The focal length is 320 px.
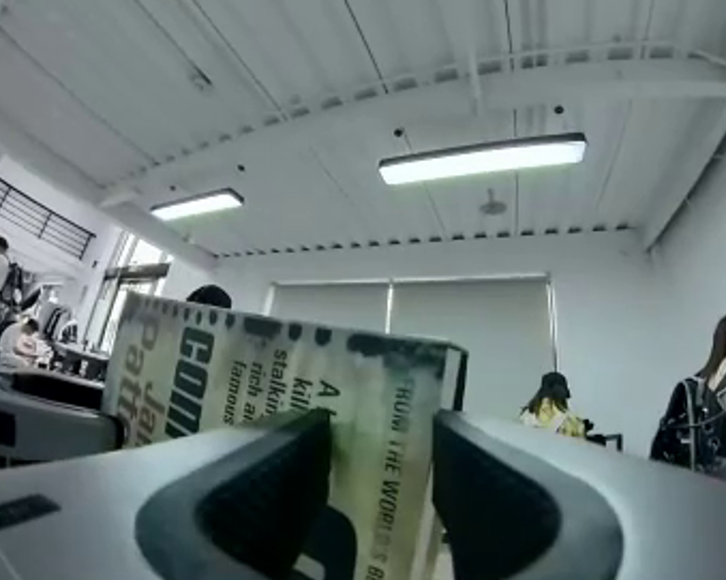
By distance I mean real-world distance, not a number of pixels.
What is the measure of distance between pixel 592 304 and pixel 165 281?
5567mm

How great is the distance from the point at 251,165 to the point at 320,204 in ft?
2.347

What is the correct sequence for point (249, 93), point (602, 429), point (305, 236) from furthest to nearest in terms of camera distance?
point (305, 236)
point (602, 429)
point (249, 93)

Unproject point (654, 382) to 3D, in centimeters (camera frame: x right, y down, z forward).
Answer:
(247.3, 86.0, 213.5)

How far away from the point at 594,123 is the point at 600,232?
1.535m

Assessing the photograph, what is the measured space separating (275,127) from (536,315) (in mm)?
2773

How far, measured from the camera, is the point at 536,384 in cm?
270.2

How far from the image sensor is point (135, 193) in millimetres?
2697

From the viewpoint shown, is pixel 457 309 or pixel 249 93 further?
pixel 457 309

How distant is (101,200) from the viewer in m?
2.851

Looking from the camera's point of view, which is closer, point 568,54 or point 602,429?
point 568,54

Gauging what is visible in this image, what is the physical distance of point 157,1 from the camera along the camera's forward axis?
43.31 inches

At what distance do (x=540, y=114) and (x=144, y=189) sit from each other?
129.30 inches

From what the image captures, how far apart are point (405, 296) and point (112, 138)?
10.423 ft

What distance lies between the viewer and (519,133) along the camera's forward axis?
1713 mm

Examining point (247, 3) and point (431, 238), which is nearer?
point (247, 3)

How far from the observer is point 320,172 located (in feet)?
7.782

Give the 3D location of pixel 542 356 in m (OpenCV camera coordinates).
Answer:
(1.662, 0.648, 2.735)

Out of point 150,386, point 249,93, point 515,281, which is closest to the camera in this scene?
point 150,386

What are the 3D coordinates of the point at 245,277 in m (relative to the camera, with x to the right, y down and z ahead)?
(-1.598, -0.158, 4.247)

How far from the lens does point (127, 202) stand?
3076 mm

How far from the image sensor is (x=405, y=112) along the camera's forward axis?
5.100ft

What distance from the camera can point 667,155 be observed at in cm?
154.3
